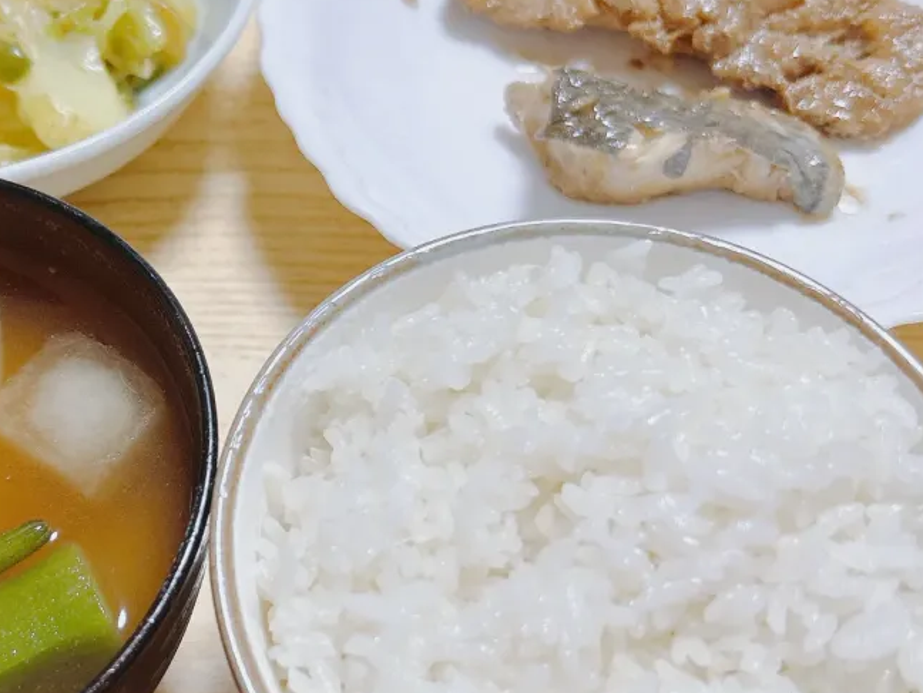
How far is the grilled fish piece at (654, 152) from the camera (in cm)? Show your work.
Edge pixels: (512, 122), (844, 182)
Real size: about 6.7 cm
Size in pixels = sqrt((844 - 512)^2 + (182 - 122)^2) = 337 px
Focal length: about 1420 px
Distance = focal length * real size / size in pixels = 1420 * 6.7 / 337 = 28.2 cm
